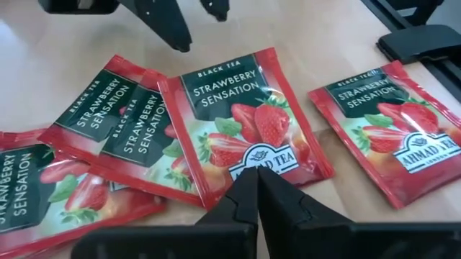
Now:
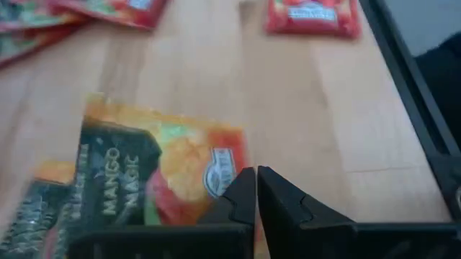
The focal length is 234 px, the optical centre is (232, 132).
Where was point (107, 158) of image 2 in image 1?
out of view
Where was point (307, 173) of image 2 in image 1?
out of view
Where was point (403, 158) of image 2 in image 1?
out of view
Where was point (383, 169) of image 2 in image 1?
out of view
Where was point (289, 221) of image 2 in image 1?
on the gripper
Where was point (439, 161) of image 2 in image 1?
out of view
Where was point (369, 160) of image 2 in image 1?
out of view
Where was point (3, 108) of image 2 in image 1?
out of view
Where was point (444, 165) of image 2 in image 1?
out of view
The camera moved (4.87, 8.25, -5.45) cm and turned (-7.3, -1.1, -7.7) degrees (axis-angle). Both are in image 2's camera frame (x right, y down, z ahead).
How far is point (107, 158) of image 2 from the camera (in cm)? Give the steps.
Same point in image 1: out of view, so can't triangulate
Depth by eye ≈ 12.0 cm
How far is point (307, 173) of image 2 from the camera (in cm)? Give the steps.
Same point in image 1: out of view, so can't triangulate
Depth by eye ≈ 12.4 cm
